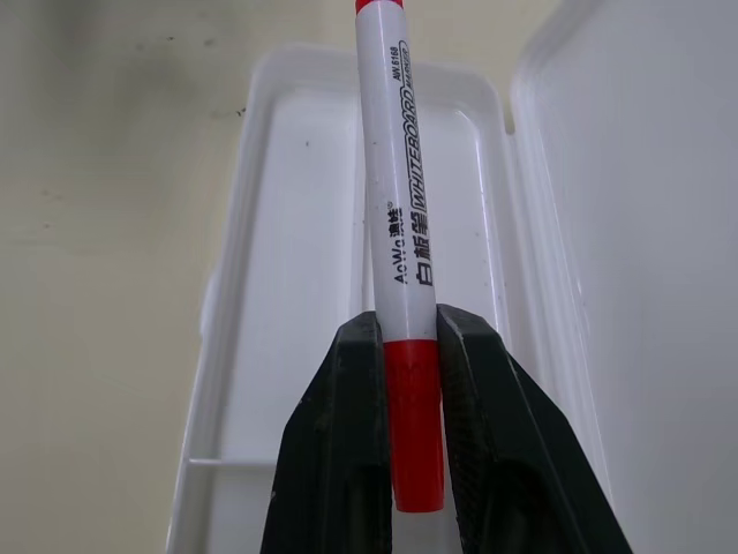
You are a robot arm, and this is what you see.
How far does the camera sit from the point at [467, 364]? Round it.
7 cm.

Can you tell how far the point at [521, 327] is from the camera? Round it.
14 cm.

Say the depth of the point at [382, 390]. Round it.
7 cm.

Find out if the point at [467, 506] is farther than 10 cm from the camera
No.

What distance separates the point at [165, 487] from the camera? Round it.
11 cm.

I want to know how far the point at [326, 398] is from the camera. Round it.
7 cm.

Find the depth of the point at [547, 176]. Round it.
17 cm.

